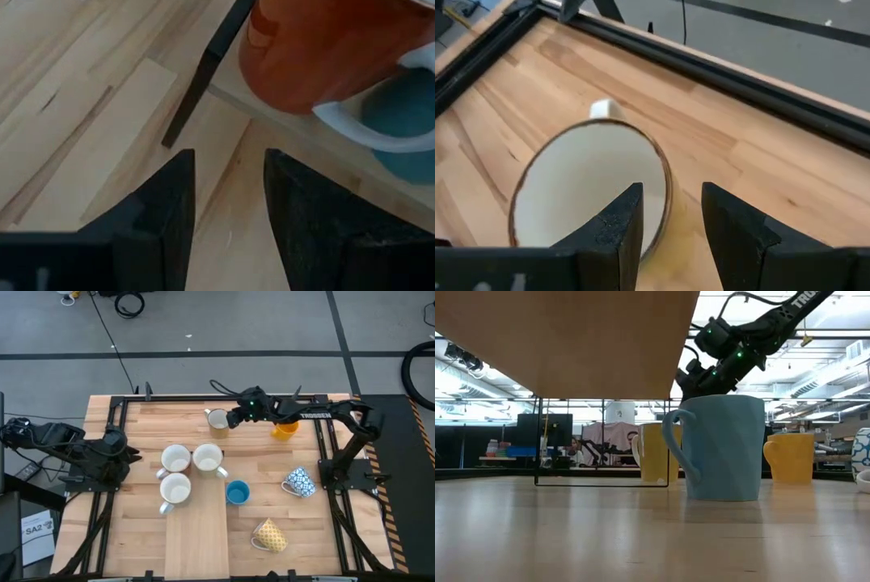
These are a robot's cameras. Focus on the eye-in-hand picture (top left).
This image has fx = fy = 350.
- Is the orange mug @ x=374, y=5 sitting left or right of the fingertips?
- Right.
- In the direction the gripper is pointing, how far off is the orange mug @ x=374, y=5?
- Around 0.032 m.
